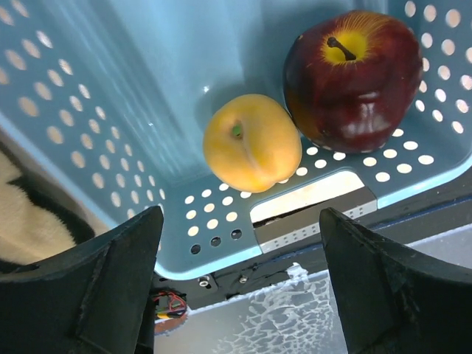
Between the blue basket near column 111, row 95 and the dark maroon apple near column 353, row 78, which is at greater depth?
blue basket
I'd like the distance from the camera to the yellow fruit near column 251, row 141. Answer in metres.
0.169
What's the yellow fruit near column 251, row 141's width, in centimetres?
5.8
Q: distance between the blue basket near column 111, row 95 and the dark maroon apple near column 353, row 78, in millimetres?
149
